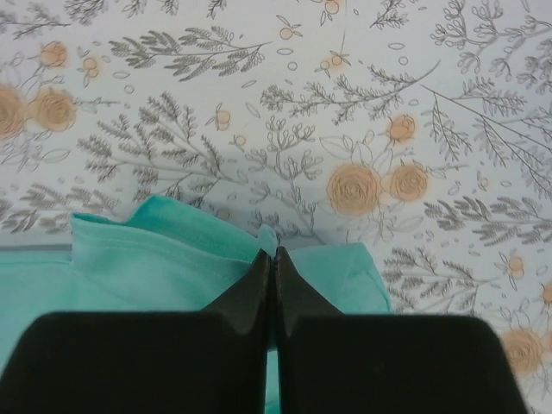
How far from the camera would you say the point at (74, 177) is?
=> Around 0.243 m
Depth estimate for the point at (209, 382), please.
=> Around 0.034 m
If I drew a straight line from the point at (36, 266) to the point at (87, 168), how long would it be?
=> Around 0.084 m
Depth to the point at (354, 286), please.
=> Around 0.238 m
depth from camera for the point at (429, 18)
=> Around 0.236 m
